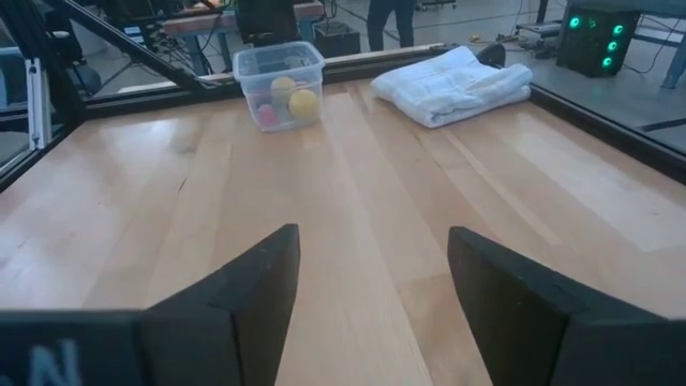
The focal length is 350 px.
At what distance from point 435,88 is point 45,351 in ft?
1.60

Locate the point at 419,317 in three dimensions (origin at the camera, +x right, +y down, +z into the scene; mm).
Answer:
(49, 83, 229)

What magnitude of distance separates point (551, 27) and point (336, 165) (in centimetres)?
407.5

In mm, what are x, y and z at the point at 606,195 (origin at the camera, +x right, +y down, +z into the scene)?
(236, 4, 313)

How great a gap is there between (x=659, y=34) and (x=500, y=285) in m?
3.76

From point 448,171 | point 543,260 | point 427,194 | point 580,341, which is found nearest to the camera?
point 580,341

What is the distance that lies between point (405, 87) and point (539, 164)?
210 millimetres

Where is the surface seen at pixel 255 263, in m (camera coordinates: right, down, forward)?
(-0.021, 0.017, 0.081)

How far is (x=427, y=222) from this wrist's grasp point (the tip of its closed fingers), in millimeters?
206

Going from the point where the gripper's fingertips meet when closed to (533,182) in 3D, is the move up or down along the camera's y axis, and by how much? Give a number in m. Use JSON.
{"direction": "up", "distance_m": 0.027}

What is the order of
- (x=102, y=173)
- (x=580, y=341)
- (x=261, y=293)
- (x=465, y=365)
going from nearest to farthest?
1. (x=580, y=341)
2. (x=261, y=293)
3. (x=465, y=365)
4. (x=102, y=173)

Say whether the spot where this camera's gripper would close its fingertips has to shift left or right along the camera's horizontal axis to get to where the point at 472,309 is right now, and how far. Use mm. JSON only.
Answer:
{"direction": "right", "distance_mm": 22}

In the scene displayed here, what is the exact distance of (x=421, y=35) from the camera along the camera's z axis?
4176 mm

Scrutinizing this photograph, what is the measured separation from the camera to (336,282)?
25.9cm

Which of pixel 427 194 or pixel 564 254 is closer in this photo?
pixel 564 254

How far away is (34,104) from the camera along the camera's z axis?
0.54 m

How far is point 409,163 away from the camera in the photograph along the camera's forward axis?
39.1cm

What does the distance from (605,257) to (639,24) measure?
359.1 centimetres

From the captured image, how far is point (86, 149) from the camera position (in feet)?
1.67

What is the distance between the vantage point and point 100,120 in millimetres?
607

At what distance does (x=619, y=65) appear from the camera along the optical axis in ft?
9.25

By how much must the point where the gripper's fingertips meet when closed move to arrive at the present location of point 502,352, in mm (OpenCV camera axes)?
(24, 17, -32)

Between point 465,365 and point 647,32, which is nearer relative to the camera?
point 465,365

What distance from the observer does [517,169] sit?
361mm

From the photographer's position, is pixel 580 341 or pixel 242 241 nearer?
pixel 580 341

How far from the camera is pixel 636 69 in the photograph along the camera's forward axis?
9.439 feet

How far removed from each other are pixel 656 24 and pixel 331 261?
3.69 metres
